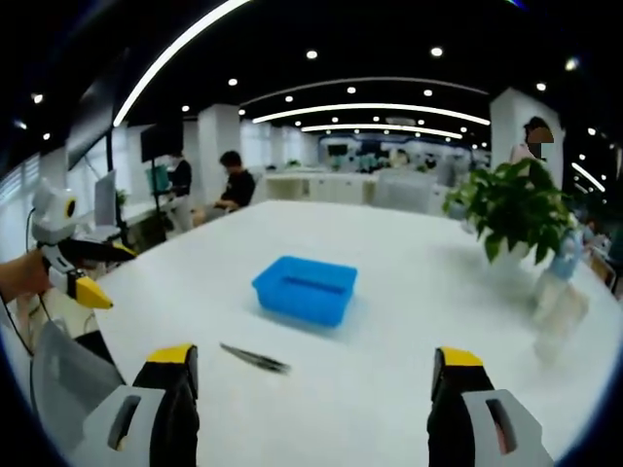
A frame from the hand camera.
Q1. How far back from the lens is point (366, 281)?
A. 0.228 m B. 0.447 m C. 0.116 m D. 0.059 m
A1. B

Q2. Please estimate how far point (380, 153) lies from point (328, 226).
A. 9.280 m B. 18.054 m C. 35.122 m D. 4.770 m
A2. D

Q3. How far is point (280, 138) from me, looking through this camera?
A. 3.812 m B. 5.477 m C. 11.308 m D. 7.870 m
A3. B

Q4. Please tell me the depth of point (468, 165) as seen from the camera.
A. 2.142 m B. 1.068 m C. 8.608 m D. 4.294 m
A4. D

Q5. what depth is point (328, 226) at
A. 1.729 m B. 8.198 m C. 0.794 m D. 3.765 m
A5. C

Q6. What's the camera's distance to point (394, 409)?
A. 0.022 m B. 0.045 m C. 0.183 m D. 0.091 m
A6. C

Q7. Am I right that point (380, 153) is closer to the camera than point (305, 352), or not?
A. Yes B. No
A7. B

Q8. Length of the straight line joining point (468, 165) and point (305, 352)?
A. 30.049 m B. 13.894 m C. 6.424 m D. 64.989 m
A8. C

